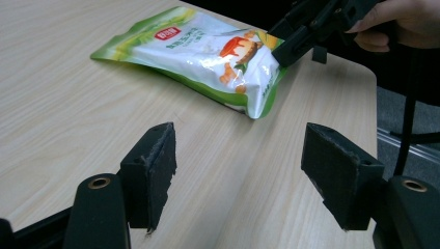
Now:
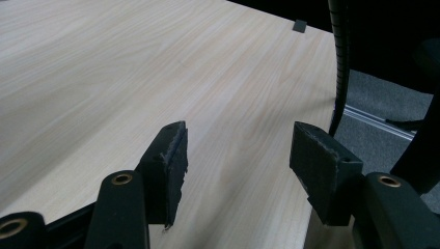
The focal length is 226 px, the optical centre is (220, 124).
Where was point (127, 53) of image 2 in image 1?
[106, 101]
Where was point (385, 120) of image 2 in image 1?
[389, 133]
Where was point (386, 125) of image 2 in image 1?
[390, 137]
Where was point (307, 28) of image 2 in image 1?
[329, 57]
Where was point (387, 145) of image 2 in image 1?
[392, 160]
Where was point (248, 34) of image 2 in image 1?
hidden
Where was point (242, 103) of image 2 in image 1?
[260, 182]
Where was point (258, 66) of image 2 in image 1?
[277, 118]
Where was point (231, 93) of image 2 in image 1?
[245, 166]
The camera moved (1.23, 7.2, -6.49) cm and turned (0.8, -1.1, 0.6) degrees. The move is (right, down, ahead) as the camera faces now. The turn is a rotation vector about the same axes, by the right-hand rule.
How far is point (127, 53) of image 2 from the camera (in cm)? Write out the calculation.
Same point in image 1: (106, 101)
Lens distortion: small
With the camera's turn undone = (106, 101) rotated by (-0.8, 1.1, -0.6) degrees = (111, 106)
Parallax in y = 106 - 53 = 53 px
Pixels from centre = 106 - 124 = -18 px
Depth = (focal length * move down - pixels from centre * move ahead) / parallax = (226 * 7.2 - (-18) * (-6.49)) / 53 = (1627.2 - 116.82) / 53 = 1510.38 / 53 = 28.5 cm
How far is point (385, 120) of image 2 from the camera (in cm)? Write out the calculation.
Same point in image 1: (389, 133)
Lens distortion: small
With the camera's turn undone = (389, 133) rotated by (-0.8, 1.1, -0.6) degrees = (396, 134)
Parallax in y = 134 - 120 = 14 px
Pixels from centre = 134 - 124 = 10 px
Depth = (focal length * move down - pixels from centre * move ahead) / parallax = (226 * 7.2 - 10 * (-6.49)) / 14 = (1627.2 - (-64.9)) / 14 = 1692.1 / 14 = 120.9 cm
